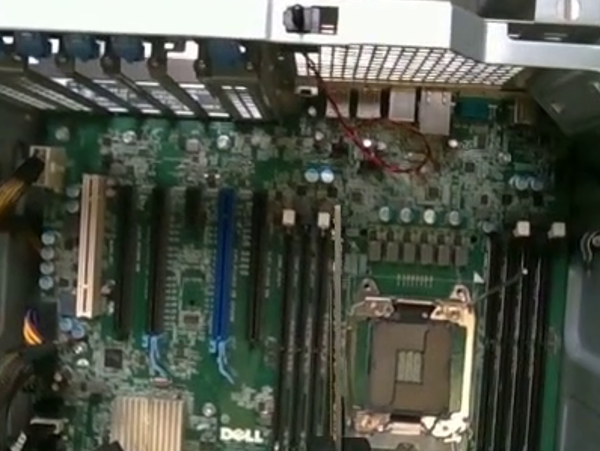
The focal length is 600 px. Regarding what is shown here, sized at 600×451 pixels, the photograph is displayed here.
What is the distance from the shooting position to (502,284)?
1.178ft

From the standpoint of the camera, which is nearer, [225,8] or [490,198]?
[225,8]

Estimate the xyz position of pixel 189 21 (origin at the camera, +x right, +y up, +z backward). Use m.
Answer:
(-0.040, 0.073, -0.212)

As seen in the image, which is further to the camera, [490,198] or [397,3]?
[490,198]

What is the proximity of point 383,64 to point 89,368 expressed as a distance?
0.831 feet

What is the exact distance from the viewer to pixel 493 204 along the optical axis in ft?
1.184

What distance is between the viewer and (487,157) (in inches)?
14.22

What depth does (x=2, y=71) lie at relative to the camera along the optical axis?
10.23 inches

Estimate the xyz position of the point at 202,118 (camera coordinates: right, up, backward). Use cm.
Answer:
(-6.0, 6.5, -36.4)

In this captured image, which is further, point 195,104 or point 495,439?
point 495,439

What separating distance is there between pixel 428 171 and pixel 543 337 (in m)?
0.122

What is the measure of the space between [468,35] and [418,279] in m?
0.177

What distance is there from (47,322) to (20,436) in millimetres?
76

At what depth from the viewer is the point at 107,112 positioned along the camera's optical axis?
0.359 meters

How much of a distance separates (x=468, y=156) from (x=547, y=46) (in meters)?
0.139

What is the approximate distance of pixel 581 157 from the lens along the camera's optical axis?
0.349 metres

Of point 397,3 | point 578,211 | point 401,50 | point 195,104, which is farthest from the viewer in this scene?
point 578,211

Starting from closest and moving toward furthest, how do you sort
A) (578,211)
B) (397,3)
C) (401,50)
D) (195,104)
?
(397,3) → (401,50) → (195,104) → (578,211)

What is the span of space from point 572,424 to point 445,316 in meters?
0.094

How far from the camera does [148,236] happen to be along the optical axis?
1.202 feet

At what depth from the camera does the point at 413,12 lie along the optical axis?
21.0cm

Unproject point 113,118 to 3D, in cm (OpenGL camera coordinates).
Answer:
(-11.5, 6.6, -36.7)

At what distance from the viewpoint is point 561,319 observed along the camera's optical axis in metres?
0.359
